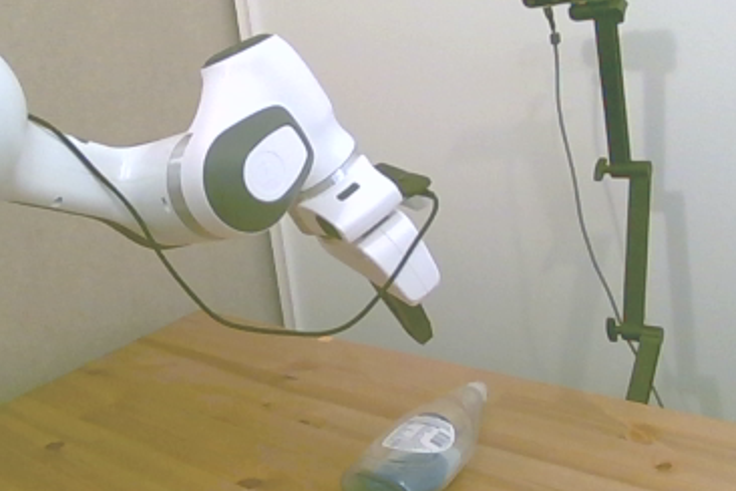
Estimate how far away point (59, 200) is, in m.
0.628
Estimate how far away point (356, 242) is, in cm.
66.5
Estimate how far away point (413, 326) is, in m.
0.783
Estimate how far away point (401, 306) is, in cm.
76.6
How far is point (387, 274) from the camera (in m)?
0.660
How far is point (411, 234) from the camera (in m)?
0.663
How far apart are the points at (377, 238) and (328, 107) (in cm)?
11.9
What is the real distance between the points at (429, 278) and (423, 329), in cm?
13.2
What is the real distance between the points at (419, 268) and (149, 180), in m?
0.234
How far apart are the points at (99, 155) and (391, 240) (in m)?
0.250
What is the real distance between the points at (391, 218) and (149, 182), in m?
0.201
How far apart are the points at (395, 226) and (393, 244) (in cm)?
1.6
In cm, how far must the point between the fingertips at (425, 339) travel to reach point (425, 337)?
1.1
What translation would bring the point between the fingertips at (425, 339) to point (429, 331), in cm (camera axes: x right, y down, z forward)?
0.3, -1.0, -1.1
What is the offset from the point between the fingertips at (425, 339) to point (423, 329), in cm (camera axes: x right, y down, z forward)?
-0.4, -1.2, -1.6
